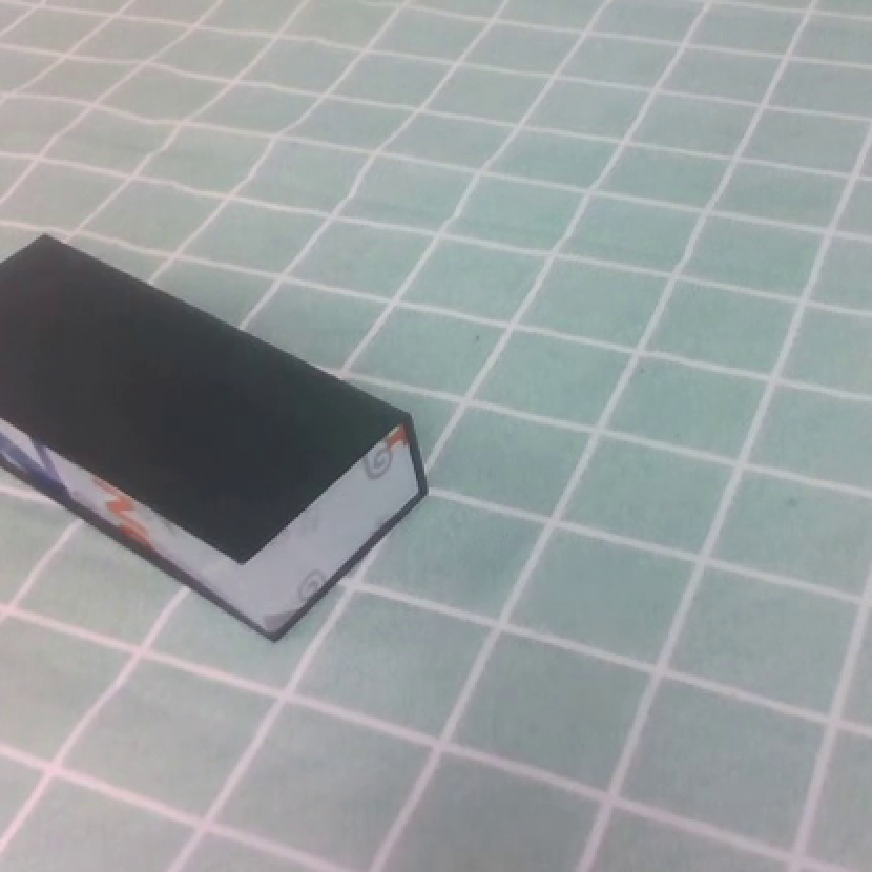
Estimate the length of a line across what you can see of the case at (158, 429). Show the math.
True size ~ 7.4 cm
Edge pixels: (97, 526), (226, 325)
Size in pixels = sqrt((226 - 97)**2 + (526 - 325)**2) = 239 px
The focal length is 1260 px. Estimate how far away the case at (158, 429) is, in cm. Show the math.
Distance from the camera = focal length * true size / size in pixels = 1260 * 7.4 / 239 = 39.0 cm
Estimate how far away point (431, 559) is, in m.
0.39
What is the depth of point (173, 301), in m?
0.42
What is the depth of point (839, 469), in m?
0.40
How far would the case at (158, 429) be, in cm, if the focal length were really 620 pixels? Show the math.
Distance from the camera = focal length * true size / size in pixels = 620 * 7.4 / 239 = 19.2 cm
